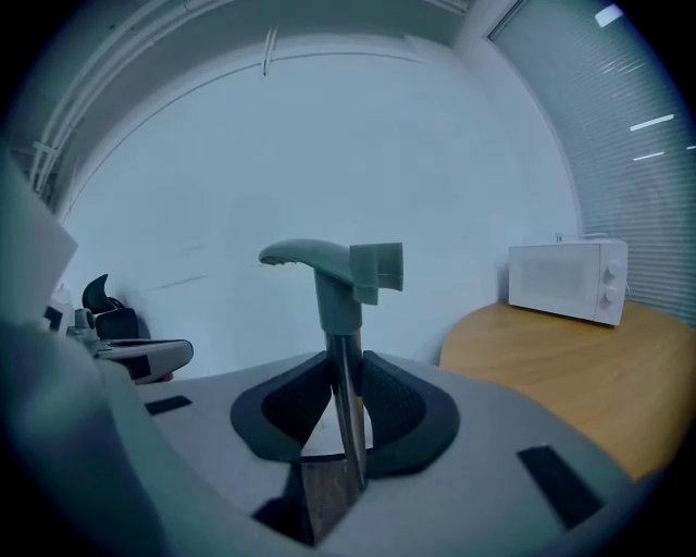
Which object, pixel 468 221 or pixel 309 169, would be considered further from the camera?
pixel 468 221

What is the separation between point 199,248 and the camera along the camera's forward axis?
0.43 m

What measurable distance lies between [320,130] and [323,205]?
298 mm

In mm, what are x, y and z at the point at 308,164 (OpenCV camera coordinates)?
(-143, -369, 470)

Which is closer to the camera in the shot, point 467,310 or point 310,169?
point 310,169

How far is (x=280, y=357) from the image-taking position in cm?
49.6

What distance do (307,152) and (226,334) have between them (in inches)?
26.39

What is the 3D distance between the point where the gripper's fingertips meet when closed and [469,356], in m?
0.43

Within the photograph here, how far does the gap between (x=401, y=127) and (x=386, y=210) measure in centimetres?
37.2

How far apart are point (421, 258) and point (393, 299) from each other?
17.6 centimetres

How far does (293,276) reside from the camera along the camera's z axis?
1.600 feet

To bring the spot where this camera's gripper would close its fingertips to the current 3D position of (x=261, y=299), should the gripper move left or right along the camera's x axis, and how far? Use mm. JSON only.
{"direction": "left", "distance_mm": 276}

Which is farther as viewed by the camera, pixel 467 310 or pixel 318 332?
pixel 467 310

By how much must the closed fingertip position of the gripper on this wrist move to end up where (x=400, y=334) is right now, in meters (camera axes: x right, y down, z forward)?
(0.186, 0.159, 0.464)

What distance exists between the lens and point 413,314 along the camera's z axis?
570 millimetres

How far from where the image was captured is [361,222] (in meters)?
0.51

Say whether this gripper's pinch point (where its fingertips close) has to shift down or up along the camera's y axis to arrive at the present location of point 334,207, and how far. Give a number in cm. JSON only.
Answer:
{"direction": "up", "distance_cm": 27.2}

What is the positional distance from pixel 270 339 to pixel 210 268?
1.018 feet

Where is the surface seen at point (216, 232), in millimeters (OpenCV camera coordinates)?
(-441, -146, 440)

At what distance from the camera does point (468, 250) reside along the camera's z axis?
0.58 metres

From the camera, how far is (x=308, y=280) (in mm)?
495

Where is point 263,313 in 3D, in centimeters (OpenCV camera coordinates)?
(-27.9, 11.8, 47.9)

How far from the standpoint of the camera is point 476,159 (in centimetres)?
54.5

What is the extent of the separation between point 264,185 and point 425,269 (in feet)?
2.02

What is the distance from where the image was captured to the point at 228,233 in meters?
0.45
